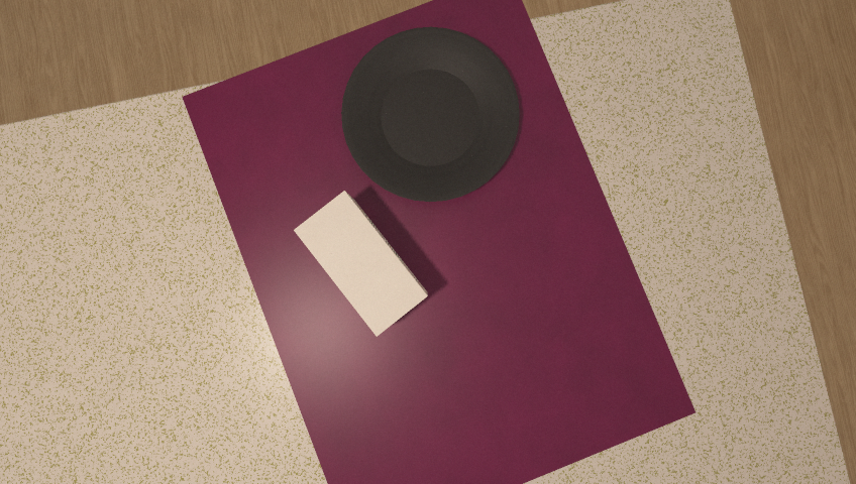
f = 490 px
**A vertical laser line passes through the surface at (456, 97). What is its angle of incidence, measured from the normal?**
around 0 degrees

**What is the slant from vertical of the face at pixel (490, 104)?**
around 68 degrees

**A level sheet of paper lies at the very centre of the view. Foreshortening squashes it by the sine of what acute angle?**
around 87 degrees

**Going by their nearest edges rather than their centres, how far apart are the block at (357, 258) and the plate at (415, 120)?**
around 27 millimetres

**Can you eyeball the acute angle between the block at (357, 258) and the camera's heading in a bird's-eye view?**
around 40 degrees

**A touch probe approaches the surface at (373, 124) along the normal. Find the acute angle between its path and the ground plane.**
around 67 degrees

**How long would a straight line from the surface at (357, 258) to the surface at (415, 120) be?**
around 169 millimetres

